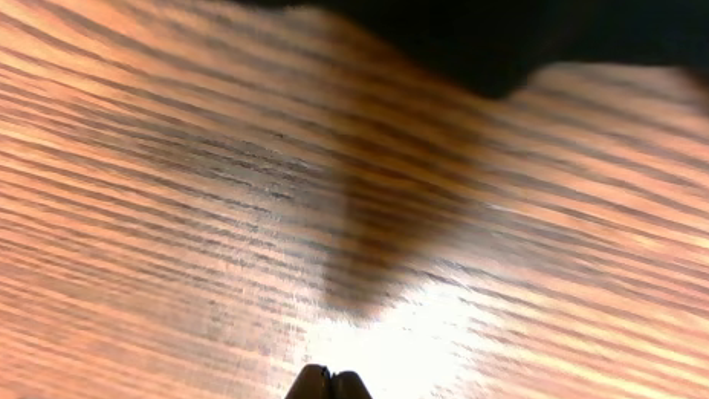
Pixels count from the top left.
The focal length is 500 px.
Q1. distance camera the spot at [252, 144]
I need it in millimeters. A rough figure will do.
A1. 92

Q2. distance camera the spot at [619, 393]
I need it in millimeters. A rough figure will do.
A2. 106

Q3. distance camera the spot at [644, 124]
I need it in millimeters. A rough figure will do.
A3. 82

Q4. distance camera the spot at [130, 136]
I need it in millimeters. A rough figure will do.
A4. 94

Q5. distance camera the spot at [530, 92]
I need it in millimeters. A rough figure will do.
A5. 82

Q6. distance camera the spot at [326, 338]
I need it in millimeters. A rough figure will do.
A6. 110

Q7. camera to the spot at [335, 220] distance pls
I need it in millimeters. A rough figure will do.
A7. 97

